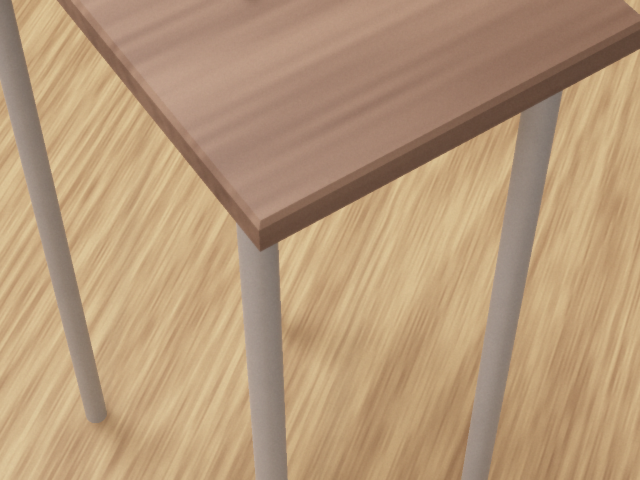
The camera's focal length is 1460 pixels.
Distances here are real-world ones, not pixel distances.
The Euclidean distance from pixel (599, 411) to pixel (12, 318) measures 22.4 cm.
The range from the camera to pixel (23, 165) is 41.8 cm.
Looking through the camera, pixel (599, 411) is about 53.6 cm away.
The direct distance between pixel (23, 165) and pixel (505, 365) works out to 14.8 cm.
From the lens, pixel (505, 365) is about 38.0 cm away.
